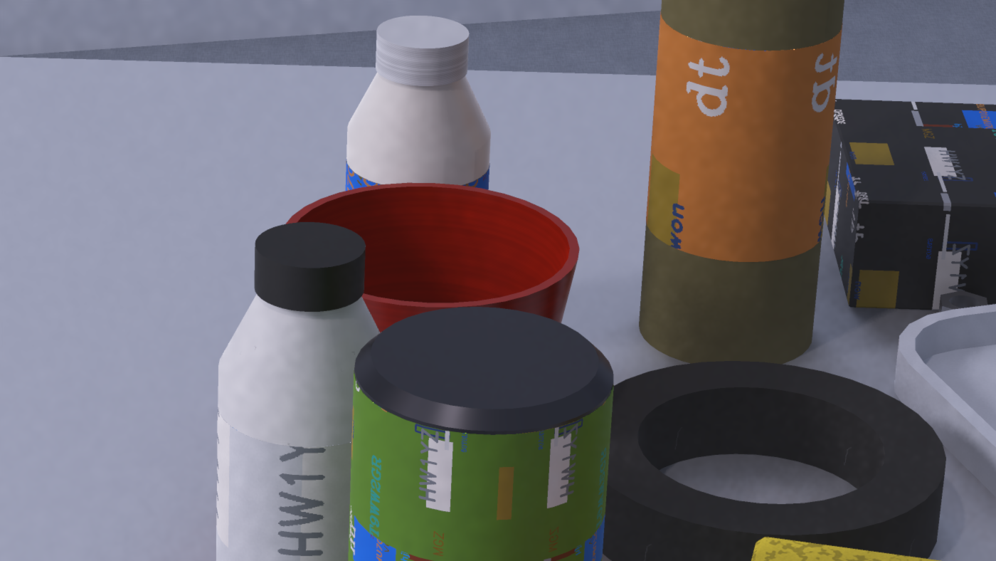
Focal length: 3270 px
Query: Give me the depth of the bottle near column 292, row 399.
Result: 88.2 centimetres
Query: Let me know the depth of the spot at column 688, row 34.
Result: 106.3 centimetres
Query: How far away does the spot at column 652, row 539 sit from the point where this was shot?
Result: 96.7 centimetres
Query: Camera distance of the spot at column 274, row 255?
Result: 88.1 centimetres
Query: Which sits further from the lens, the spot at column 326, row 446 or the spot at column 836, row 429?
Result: the spot at column 836, row 429
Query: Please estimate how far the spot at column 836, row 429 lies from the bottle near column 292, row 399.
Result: 22.2 centimetres
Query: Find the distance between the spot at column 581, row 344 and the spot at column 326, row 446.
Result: 8.9 centimetres
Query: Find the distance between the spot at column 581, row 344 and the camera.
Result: 83.8 centimetres
